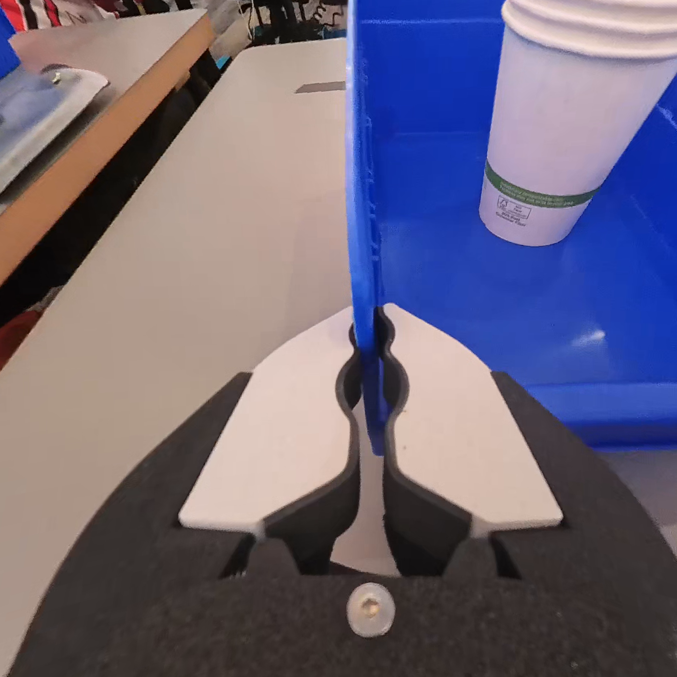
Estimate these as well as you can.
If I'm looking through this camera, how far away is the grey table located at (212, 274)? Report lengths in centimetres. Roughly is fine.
It's about 31 cm away.
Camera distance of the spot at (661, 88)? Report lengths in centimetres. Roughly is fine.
Depth: 16 cm.
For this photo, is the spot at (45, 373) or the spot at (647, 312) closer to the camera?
Pretty sure it's the spot at (647, 312).
